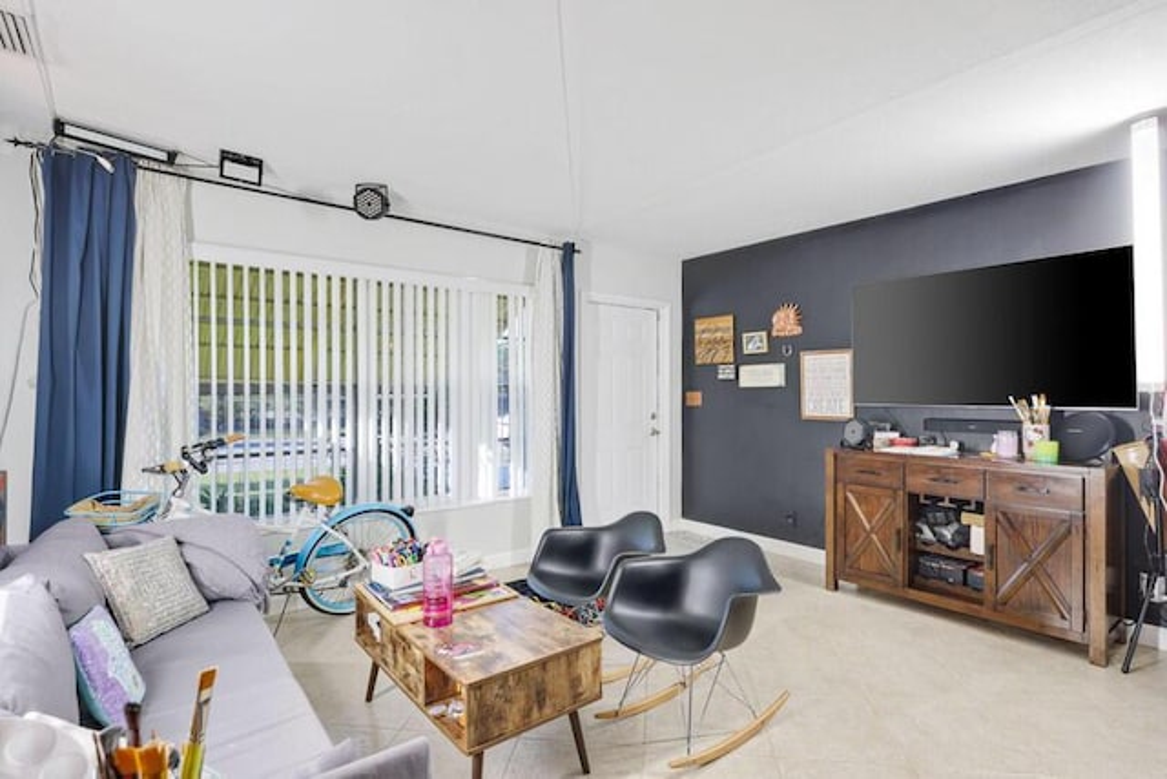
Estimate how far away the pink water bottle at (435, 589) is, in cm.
201.8
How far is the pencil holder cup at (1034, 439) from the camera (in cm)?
304.5
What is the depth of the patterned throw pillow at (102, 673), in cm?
159.0
